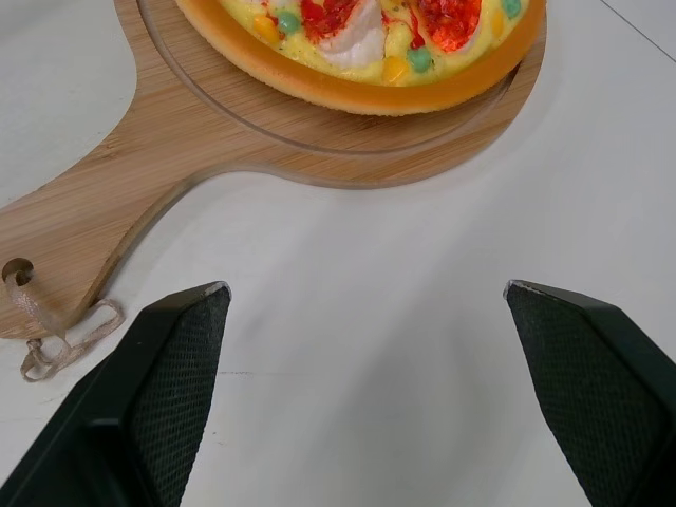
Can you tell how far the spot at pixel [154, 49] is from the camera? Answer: About 6.2 inches.
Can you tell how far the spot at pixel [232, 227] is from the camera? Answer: About 6.1 inches.
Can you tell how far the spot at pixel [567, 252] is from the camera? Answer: About 6.7 inches.
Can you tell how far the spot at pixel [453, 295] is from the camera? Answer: About 6.3 inches.
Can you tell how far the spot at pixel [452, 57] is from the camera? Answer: About 6.1 inches.
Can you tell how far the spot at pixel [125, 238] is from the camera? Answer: About 5.6 inches.
